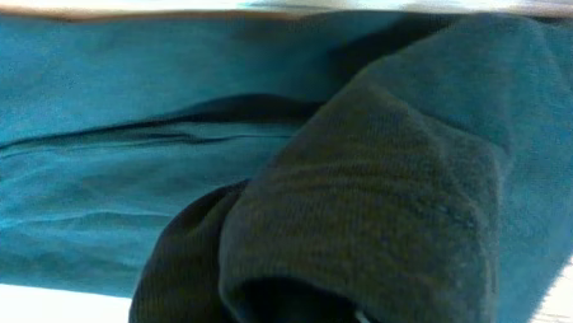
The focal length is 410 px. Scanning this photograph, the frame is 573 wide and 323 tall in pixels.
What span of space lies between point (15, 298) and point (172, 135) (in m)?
0.151

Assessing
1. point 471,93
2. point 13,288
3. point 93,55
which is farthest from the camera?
point 13,288

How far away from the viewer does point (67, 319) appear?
0.727ft

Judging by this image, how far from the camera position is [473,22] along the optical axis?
0.130 m

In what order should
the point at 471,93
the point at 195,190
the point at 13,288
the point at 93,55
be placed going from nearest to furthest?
the point at 471,93
the point at 93,55
the point at 195,190
the point at 13,288

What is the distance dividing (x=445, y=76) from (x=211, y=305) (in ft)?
0.289

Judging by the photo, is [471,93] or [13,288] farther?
[13,288]

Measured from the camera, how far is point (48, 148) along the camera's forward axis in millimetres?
154

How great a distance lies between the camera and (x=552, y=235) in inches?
6.36

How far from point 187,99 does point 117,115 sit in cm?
2.8

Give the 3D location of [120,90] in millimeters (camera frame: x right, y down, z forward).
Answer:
(-62, -26, 148)

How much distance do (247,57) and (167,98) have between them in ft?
0.109

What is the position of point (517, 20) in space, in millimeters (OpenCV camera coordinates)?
(66, -40, 128)

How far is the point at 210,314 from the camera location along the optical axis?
80mm

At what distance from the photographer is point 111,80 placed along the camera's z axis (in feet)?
0.479

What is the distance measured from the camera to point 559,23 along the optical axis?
13.7 cm

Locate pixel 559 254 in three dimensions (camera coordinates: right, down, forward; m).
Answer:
(0.105, 0.036, 0.169)

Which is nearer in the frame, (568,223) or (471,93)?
(471,93)

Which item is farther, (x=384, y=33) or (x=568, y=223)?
(x=568, y=223)

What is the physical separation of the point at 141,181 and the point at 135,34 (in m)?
0.057

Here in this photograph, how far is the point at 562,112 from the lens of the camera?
0.138 m

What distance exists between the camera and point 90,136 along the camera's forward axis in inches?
6.11
